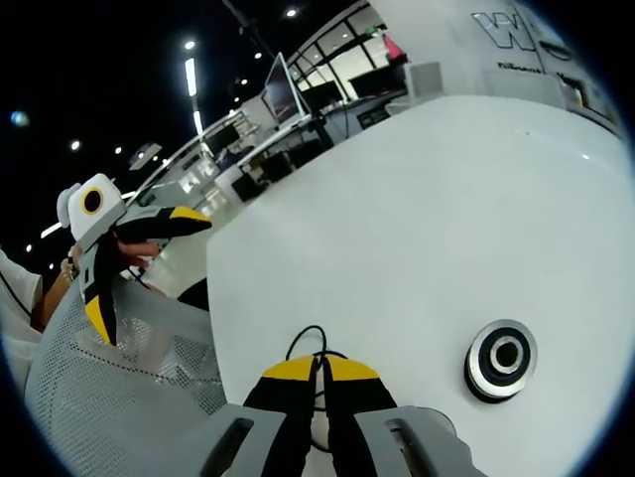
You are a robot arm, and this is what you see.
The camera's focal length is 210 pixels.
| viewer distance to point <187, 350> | 0.191 m |
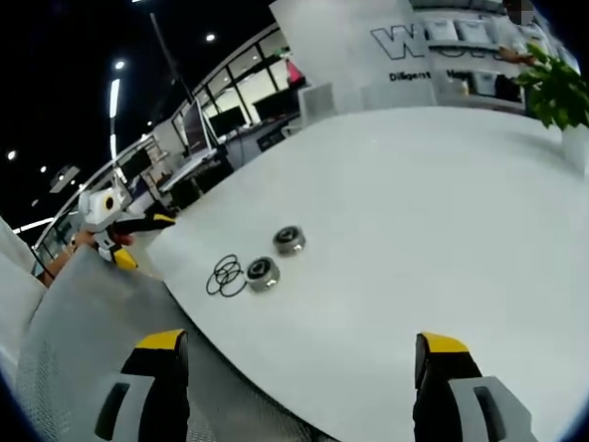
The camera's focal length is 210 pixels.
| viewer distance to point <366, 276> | 0.201 m |
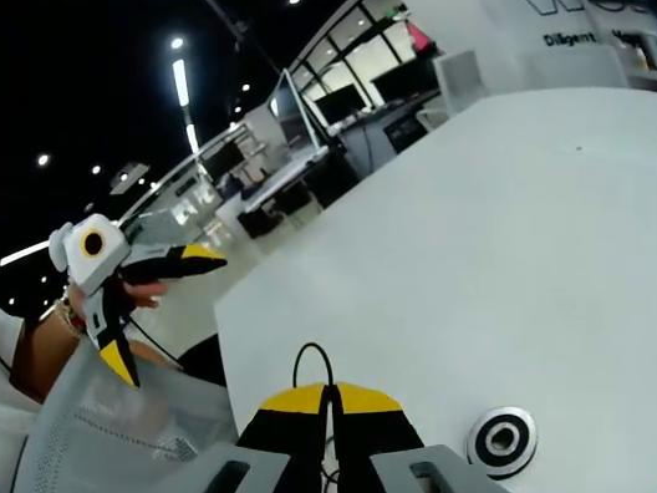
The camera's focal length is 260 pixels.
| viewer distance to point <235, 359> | 0.317 m |
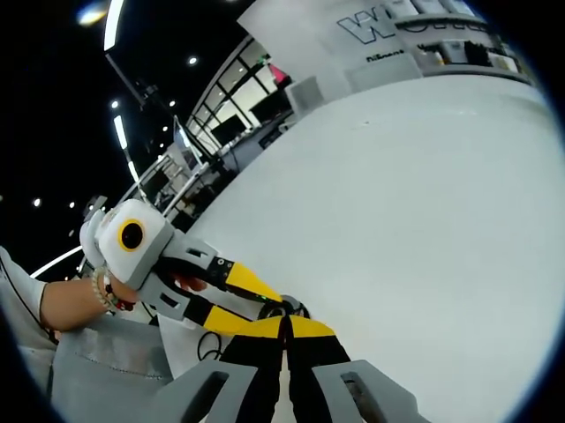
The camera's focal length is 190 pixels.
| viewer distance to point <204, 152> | 0.743 m |
